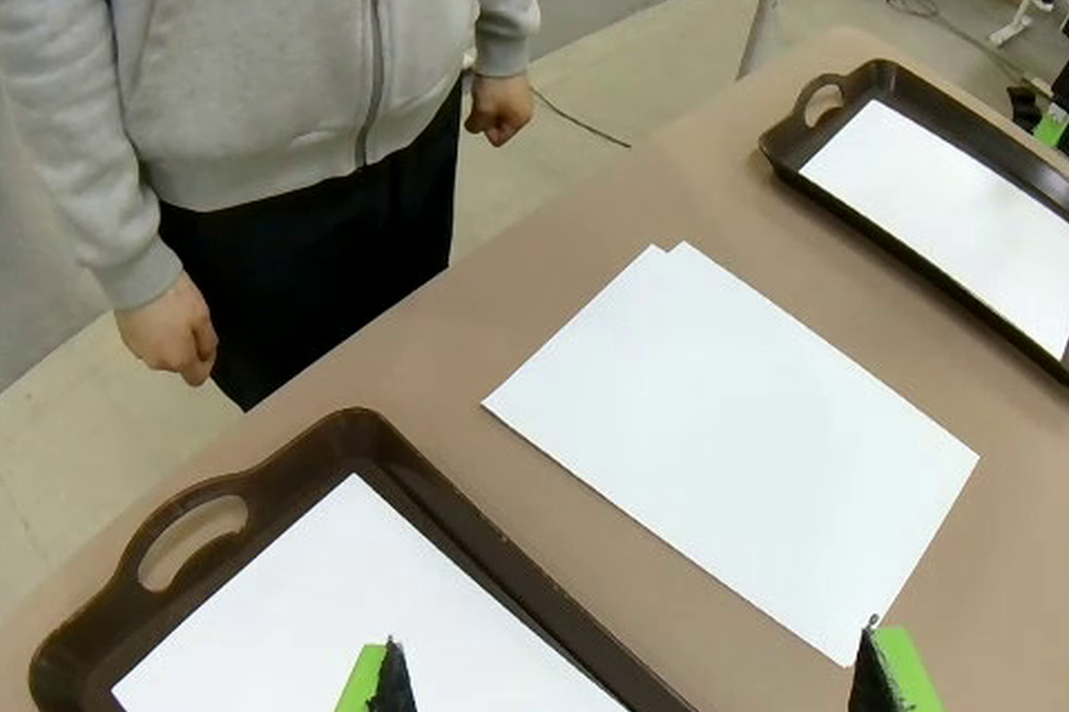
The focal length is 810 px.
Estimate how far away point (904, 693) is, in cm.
11.4
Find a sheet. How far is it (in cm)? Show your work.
Pixel: (784, 469)
Edge pixels: (576, 316), (914, 565)
Apparent span = sqrt((914 - 576)^2 + (565 - 316)^2) = 420 px
True span: about 30.3 cm
Distance = focal length * true span / apparent span = 810 * 30.3 / 420 = 58.4 cm
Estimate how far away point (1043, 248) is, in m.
0.730
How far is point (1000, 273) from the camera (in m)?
0.698
